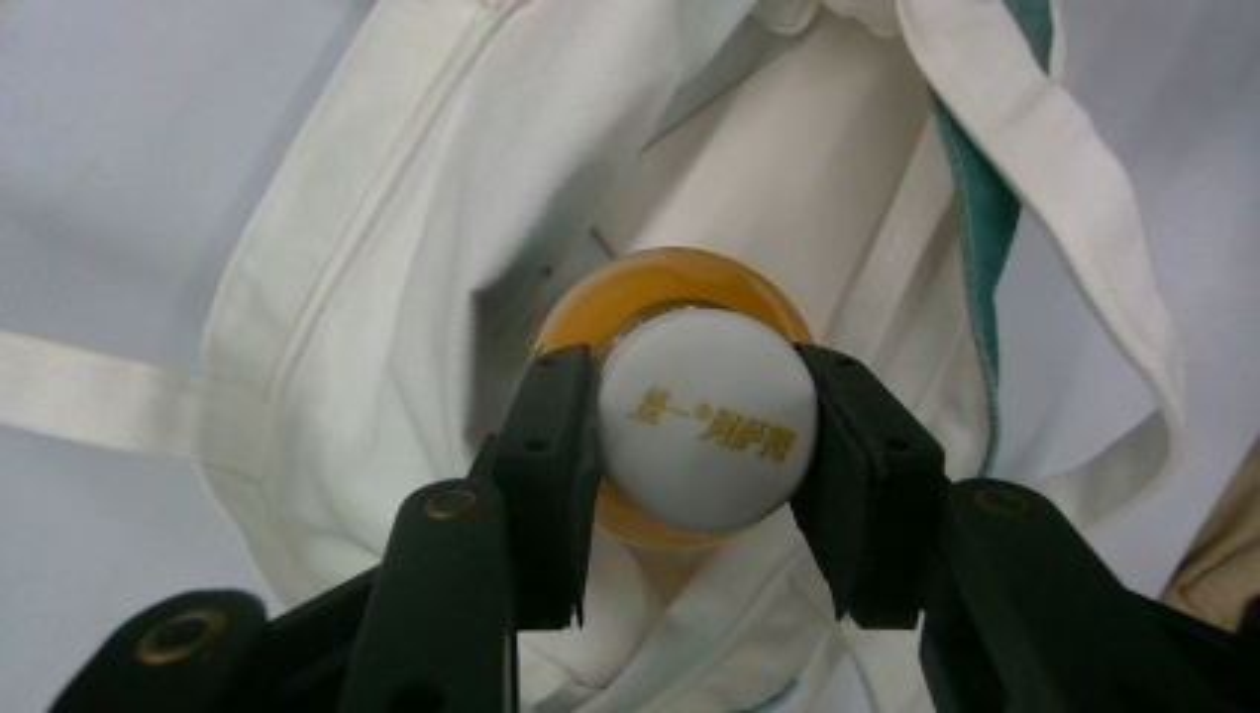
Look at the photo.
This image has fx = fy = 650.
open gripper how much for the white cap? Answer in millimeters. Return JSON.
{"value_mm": 30}
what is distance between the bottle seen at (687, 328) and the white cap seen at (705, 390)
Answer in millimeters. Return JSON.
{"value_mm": 9}
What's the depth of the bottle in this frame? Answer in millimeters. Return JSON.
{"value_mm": 88}
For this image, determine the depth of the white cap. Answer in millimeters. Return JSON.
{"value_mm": 88}
